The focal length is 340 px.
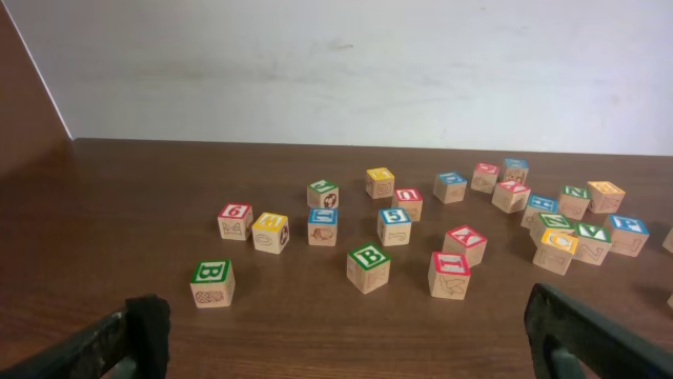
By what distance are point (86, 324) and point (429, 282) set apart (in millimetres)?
307

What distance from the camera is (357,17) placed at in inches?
20.31

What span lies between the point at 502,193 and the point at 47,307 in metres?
0.507

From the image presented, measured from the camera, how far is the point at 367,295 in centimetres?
32.2

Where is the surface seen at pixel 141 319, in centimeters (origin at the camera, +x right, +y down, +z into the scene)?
(-5.0, 3.3, 8.6)

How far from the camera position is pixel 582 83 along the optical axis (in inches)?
21.50

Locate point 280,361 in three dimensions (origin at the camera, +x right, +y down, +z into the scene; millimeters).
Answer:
(-44, 132, 262)

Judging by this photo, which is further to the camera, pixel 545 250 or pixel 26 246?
pixel 26 246

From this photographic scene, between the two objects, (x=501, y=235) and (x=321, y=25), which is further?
(x=321, y=25)

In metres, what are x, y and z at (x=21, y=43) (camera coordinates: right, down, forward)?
(-0.529, -0.246, 0.569)

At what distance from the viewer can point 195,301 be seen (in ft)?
0.987

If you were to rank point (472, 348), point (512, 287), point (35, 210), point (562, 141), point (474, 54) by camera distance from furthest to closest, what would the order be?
point (562, 141)
point (474, 54)
point (35, 210)
point (512, 287)
point (472, 348)

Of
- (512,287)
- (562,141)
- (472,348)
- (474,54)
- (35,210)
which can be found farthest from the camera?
(562,141)

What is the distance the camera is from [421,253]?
0.374 metres

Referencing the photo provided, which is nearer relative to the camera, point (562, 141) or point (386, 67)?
point (386, 67)

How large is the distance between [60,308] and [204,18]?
44.0 centimetres

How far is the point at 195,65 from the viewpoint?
56.9 cm

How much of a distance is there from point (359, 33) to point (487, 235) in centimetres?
35.2

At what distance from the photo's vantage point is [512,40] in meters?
0.520

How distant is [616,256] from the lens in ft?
1.216

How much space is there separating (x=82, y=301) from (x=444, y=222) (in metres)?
0.390

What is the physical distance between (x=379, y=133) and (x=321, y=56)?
0.537ft

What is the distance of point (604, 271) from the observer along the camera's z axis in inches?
13.84
